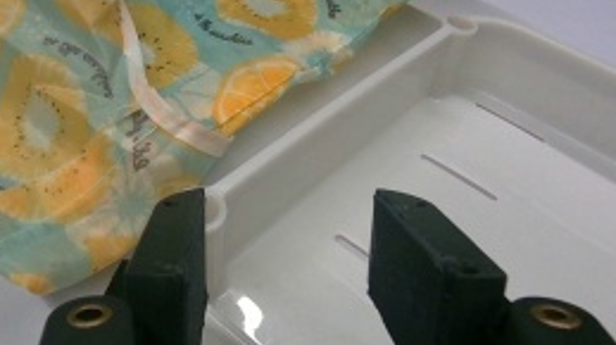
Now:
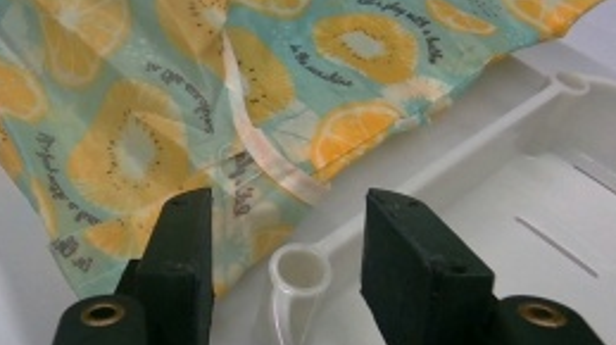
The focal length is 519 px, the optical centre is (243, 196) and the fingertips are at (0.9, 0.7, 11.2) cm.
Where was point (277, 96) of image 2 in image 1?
[181, 61]
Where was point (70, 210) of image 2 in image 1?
out of view
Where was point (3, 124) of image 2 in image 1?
out of view
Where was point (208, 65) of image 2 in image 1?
[103, 34]
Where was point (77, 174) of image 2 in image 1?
out of view
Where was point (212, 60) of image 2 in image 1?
[108, 30]
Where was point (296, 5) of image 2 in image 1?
out of view
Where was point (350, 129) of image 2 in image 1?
[251, 84]
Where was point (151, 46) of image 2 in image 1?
[46, 22]
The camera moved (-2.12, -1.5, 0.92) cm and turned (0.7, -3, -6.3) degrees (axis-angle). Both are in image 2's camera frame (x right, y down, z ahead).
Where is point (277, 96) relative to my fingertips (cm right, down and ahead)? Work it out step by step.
Match in image 1: (181, 61)
Lens distortion: small
Without the rotation = (181, 61) rotated by (-0.7, 3, 6.3) degrees = (223, 64)
Shift in x = 223 - 277 = -54 px
Pixels from centre = 223 - 243 = -20 px
Depth = (focal length × move right - pixels from centre × move ahead) / shift = (519 × (-2.12) - (-20) × 0.92) / (-54) = (-1100.28 - (-18.4)) / (-54) = -1081.88 / (-54) = 20.0 cm
Right of the camera = (x - centre x) × depth / focal length = (277 - 243) × 20.0 / 519 = 1.3 cm
Down from the camera = (y - centre y) × depth / focal length = (96 - 196) × 20.0 / 519 = -3.9 cm
From the fingertips = (right, down, depth) - fingertips = (1.3, -3.9, 20.0) - (0.9, 0.7, 11.2) = (0.4, -4.6, 8.8) cm
Is that point where the fingertips would close? no
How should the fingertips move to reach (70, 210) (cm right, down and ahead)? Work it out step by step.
Match in image 1: out of view, so can't triangulate
Depth ≈ 15.1 cm
Right of the camera = (x - centre x) × depth / focal length = (70 - 243) × 15.1 / 519 = -5.0 cm
Down from the camera = (y - centre y) × depth / focal length = (210 - 196) × 15.1 / 519 = 0.4 cm
From the fingertips = (right, down, depth) - fingertips = (-5.0, 0.4, 15.1) - (0.9, 0.7, 11.2) = (-5.9, -0.3, 3.9) cm
Is that point where the fingertips would close? no
